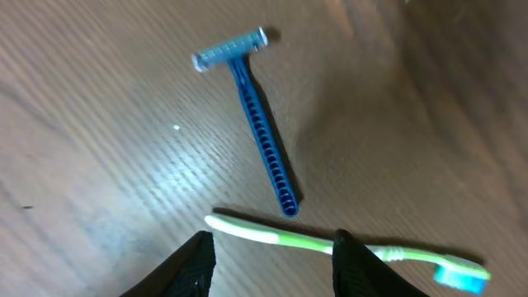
The gap from the gripper tips to the green toothbrush at 460,273 is around 15.6 centimeters.
Along its own axes, the gripper should go toward the blue plastic razor at 229,52 by 2.1 centimeters to the left and 5.4 centimeters up.
